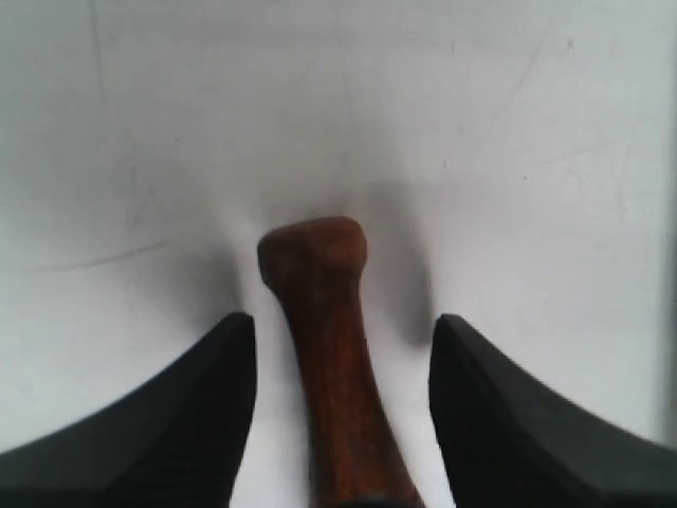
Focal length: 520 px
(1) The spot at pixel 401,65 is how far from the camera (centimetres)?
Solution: 13.0 centimetres
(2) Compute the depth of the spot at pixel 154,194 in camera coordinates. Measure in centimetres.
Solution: 12.7 centimetres
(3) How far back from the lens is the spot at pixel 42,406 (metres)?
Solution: 0.130 metres
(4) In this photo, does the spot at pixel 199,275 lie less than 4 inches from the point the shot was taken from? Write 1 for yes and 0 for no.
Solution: 0
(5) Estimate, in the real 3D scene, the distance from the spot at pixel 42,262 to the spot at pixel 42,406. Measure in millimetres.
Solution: 36 millimetres
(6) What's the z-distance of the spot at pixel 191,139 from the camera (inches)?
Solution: 5.0 inches
